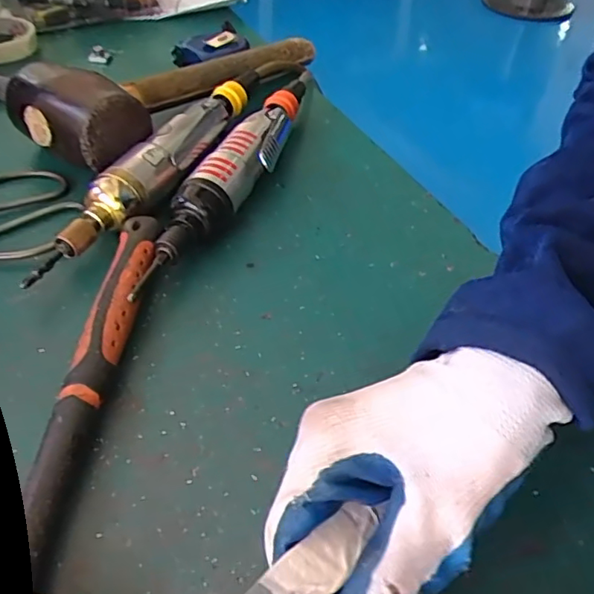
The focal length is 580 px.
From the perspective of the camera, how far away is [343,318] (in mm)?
362

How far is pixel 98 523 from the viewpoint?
10.32 inches

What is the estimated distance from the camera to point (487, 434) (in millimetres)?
202

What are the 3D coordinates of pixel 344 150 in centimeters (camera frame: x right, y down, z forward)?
(4.1, -12.7, 50.5)

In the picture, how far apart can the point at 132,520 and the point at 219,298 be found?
0.479 feet

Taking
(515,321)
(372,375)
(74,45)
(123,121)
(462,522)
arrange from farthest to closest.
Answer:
(74,45) → (123,121) → (372,375) → (515,321) → (462,522)

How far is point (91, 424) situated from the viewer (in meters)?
0.287

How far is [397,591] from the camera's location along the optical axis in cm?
19.0

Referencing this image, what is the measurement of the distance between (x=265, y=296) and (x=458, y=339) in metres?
0.163

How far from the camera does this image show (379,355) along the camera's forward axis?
13.37 inches

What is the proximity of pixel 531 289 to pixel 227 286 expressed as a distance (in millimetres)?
202

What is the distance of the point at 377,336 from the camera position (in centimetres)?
35.2

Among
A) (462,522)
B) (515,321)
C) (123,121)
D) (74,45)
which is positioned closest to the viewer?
(462,522)

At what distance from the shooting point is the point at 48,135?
0.421 metres

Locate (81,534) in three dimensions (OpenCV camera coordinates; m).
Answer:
(-0.096, 0.105, 0.258)

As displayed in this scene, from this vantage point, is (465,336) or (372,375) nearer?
(465,336)

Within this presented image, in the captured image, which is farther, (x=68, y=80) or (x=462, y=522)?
(x=68, y=80)

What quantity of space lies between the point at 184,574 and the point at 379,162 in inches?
13.97

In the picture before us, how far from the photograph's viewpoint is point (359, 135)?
521 millimetres

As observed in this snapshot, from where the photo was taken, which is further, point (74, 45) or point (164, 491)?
point (74, 45)

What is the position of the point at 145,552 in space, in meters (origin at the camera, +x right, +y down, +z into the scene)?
(-0.066, 0.112, 0.254)

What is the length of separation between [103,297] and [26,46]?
404mm

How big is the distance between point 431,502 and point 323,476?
0.123 feet
